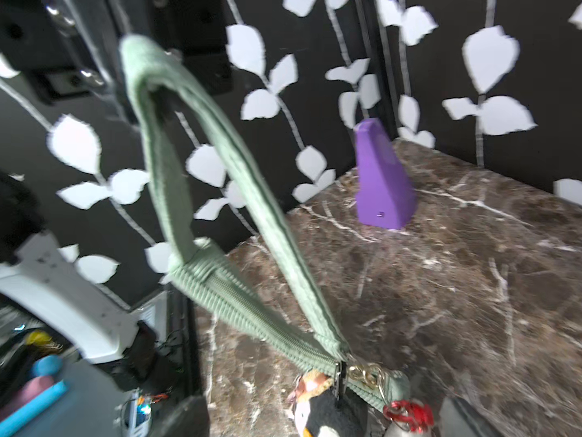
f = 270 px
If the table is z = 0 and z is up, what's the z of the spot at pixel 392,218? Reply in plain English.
Measured up from the table, the spot at pixel 392,218 is at 2.8 cm.
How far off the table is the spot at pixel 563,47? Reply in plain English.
Measured up from the table, the spot at pixel 563,47 is at 21.2 cm.
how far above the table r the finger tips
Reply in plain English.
The fingertips are 30.8 cm off the table.
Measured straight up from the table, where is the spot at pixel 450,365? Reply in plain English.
The spot at pixel 450,365 is 0.0 cm above the table.
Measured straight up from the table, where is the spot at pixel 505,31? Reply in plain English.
Relative to the table, the height of the spot at pixel 505,31 is 23.2 cm.
